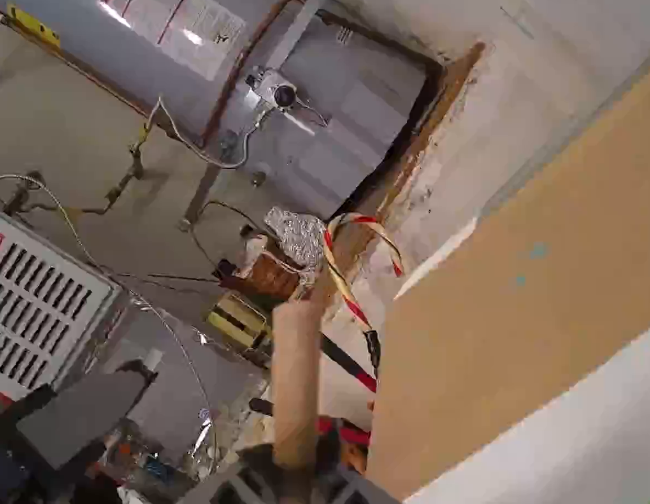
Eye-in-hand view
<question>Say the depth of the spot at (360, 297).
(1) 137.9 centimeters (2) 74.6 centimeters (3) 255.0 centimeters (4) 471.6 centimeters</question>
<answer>(1)</answer>
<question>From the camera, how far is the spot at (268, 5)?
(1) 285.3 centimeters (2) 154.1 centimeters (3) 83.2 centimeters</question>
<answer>(2)</answer>
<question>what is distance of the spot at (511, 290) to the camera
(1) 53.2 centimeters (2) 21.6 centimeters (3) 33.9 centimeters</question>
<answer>(3)</answer>
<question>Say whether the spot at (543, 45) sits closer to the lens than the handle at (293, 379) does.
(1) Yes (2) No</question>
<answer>(2)</answer>
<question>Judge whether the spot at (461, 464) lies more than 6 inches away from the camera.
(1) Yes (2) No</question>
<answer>(1)</answer>
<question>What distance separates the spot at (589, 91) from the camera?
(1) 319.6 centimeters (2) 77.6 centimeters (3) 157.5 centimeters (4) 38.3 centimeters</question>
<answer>(3)</answer>
